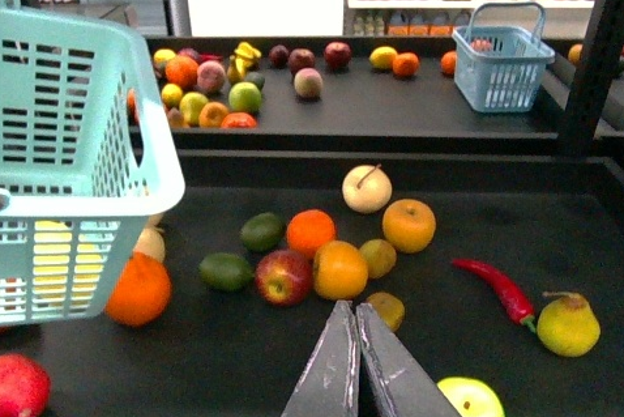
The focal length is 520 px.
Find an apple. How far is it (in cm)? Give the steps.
Pixel: (283, 275)
Edge pixels: (255, 277), (312, 277)
Span in the image = 312 − 255 = 57 px
Actual span ≈ 8.0 cm
Depth = focal length × actual span / span in the image = 520 × 8.0 / 57 = 73.0 cm
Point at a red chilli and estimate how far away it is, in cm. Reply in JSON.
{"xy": [508, 292], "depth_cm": 74.0}
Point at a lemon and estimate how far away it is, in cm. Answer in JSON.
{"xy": [568, 326], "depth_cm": 64.4}
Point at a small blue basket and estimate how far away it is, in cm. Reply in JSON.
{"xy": [501, 62], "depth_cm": 134.8}
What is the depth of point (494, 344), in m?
0.69
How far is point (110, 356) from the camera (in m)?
0.67
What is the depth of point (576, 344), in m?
0.64
